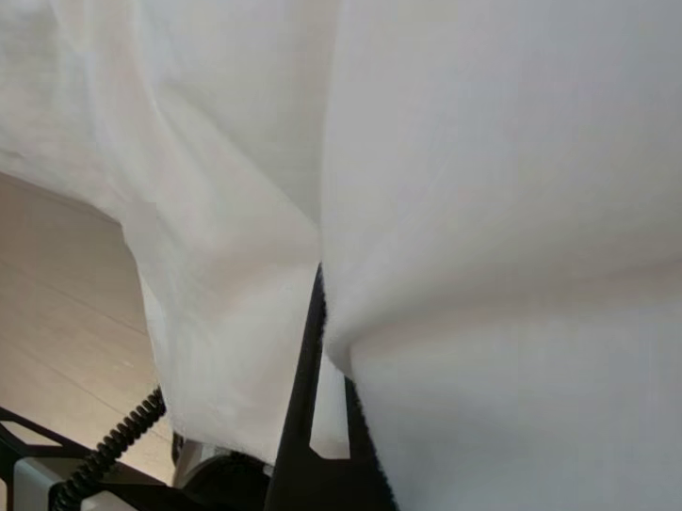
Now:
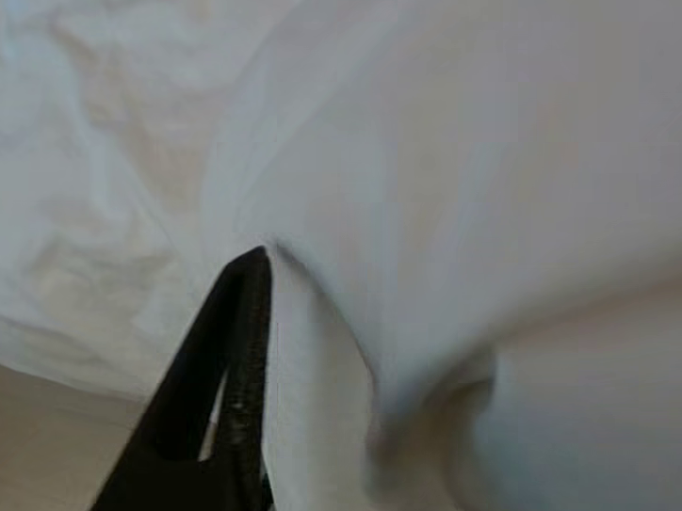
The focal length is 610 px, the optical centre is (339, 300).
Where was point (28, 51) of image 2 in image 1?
out of view
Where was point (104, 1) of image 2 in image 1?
out of view
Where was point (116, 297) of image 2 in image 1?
[22, 72]
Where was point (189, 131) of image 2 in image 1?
out of view
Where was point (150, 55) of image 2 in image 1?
out of view
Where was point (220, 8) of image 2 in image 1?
out of view
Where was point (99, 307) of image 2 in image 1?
[7, 83]
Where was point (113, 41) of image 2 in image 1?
out of view
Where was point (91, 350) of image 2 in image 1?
[13, 137]
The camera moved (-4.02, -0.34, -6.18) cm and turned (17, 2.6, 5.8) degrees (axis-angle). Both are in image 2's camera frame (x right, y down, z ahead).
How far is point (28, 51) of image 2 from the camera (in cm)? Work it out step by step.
In image 1: out of view, so can't triangulate
Estimated depth ≈ 36.3 cm
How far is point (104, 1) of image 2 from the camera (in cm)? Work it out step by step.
In image 1: out of view, so can't triangulate
Estimated depth ≈ 33.0 cm
